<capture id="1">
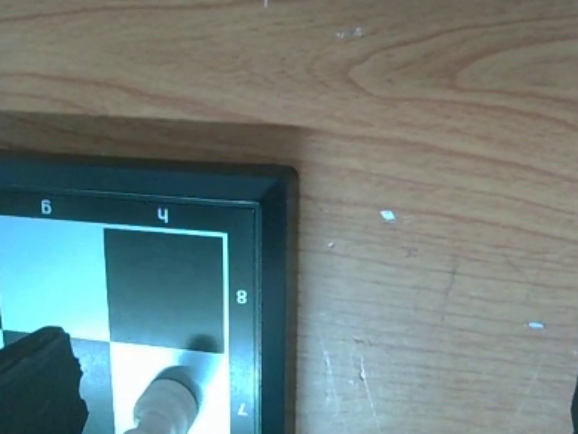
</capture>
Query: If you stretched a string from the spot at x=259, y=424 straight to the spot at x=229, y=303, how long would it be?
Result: about 34 mm
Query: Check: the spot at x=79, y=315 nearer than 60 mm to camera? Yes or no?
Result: no
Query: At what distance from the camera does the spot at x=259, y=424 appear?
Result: about 158 mm
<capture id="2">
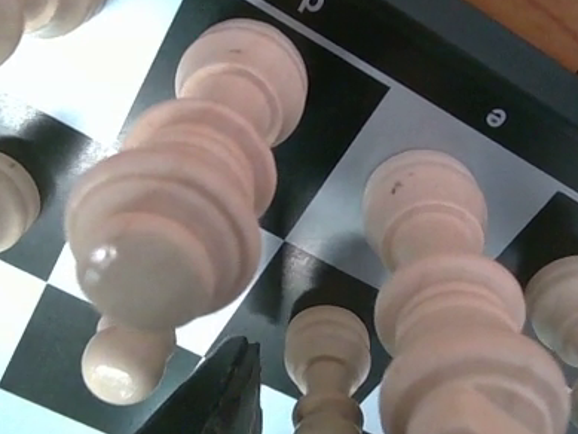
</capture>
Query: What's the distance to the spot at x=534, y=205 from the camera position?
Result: about 91 mm
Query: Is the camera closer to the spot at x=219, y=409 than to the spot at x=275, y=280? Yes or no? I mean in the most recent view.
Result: yes
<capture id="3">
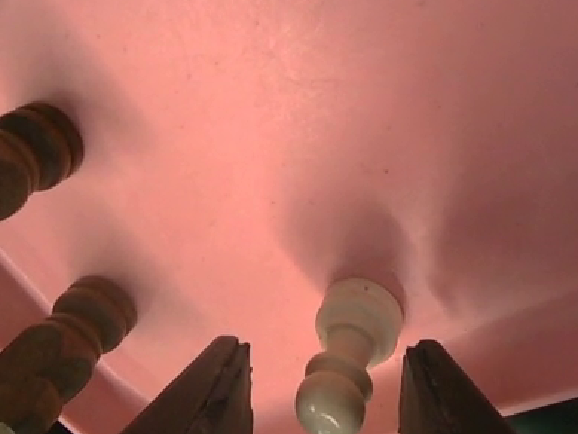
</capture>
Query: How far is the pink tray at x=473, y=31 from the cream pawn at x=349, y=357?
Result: about 55 mm
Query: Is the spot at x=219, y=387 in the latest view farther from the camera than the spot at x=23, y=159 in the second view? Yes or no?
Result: no
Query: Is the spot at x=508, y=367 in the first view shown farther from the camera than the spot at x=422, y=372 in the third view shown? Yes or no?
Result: yes
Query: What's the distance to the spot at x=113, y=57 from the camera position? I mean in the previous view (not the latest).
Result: about 85 mm
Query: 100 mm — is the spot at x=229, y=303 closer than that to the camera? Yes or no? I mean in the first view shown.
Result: no
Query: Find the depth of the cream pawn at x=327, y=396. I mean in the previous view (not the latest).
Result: about 91 mm
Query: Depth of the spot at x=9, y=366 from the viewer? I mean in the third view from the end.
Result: about 79 mm
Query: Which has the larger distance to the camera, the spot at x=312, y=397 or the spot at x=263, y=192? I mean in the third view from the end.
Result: the spot at x=312, y=397
